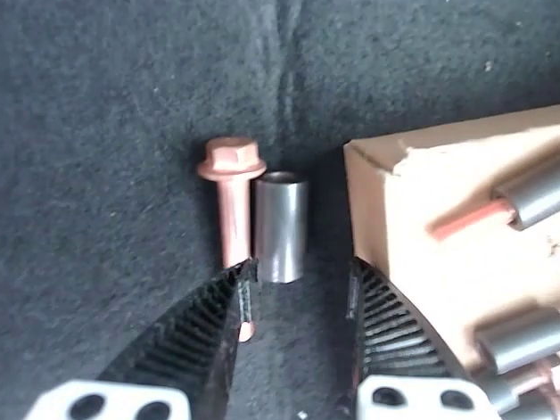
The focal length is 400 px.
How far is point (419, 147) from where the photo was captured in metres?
0.135

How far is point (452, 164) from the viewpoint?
154 mm

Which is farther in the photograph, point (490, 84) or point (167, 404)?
point (490, 84)

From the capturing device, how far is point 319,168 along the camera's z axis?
0.517 ft

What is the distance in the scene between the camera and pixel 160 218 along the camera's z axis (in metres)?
0.148

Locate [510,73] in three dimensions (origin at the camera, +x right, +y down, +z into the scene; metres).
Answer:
(0.093, -0.055, 0.164)

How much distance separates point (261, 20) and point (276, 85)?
21mm

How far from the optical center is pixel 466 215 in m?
0.165

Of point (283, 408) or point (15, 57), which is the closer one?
point (15, 57)

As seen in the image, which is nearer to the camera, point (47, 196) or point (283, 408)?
point (47, 196)

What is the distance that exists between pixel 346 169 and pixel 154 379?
105 millimetres

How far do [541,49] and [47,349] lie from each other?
0.747 ft

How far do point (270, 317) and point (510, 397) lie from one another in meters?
0.112

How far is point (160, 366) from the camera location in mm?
86

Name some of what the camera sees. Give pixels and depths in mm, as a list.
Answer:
- bolt [231,211]: 148 mm
- sleeve [282,226]: 150 mm

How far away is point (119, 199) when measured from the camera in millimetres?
142

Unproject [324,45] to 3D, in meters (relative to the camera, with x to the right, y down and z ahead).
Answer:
(0.015, -0.057, 0.139)

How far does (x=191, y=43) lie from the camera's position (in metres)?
0.130
